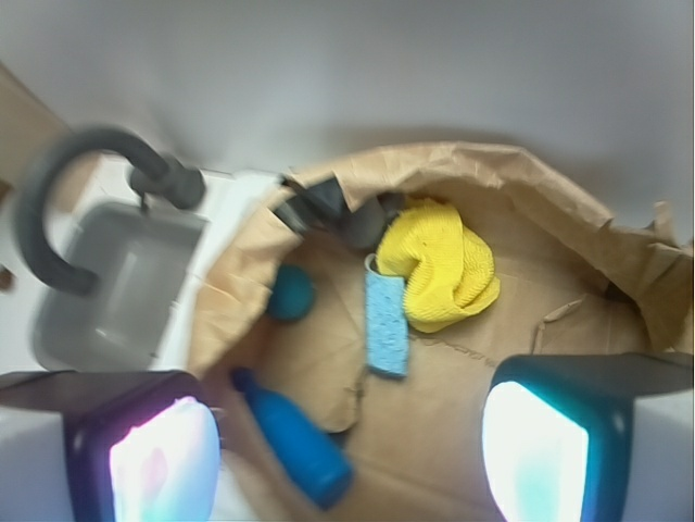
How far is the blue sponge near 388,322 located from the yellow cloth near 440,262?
It comes to 52 mm.
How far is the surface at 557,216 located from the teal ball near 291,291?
It comes to 174 mm.
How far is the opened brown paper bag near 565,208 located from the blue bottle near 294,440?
It comes to 199 mm.
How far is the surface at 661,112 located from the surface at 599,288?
It comes to 124 mm.
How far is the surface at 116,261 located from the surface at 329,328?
It comes to 272 mm.
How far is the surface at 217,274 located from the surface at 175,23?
It comes to 154 mm.
